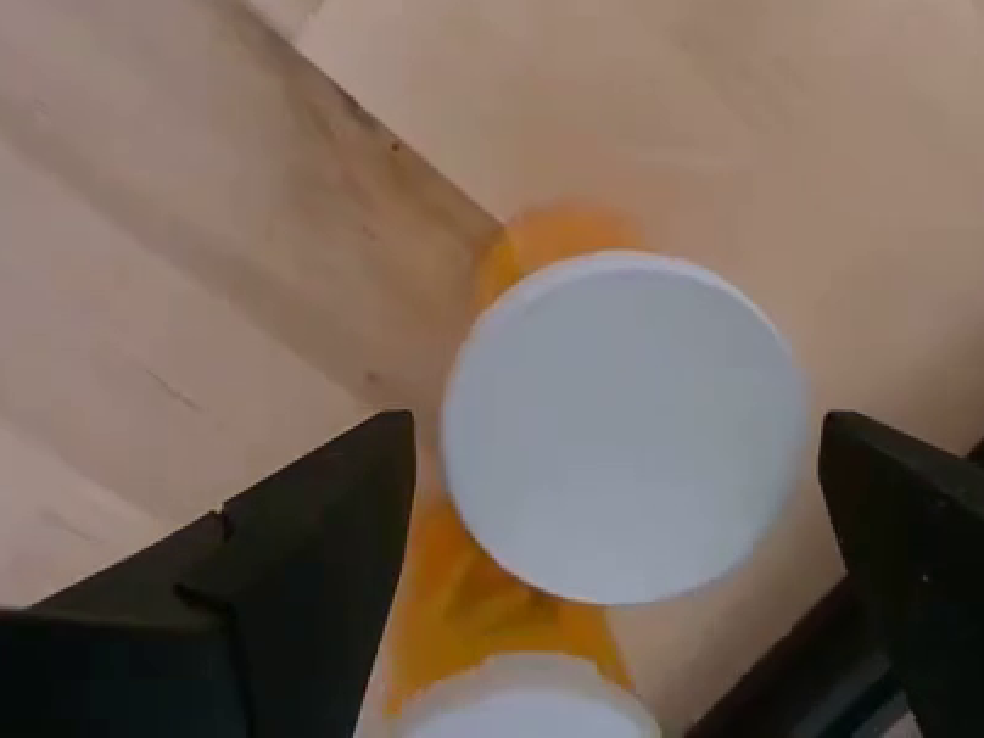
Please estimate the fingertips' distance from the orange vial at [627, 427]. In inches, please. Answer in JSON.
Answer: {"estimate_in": 1.0}
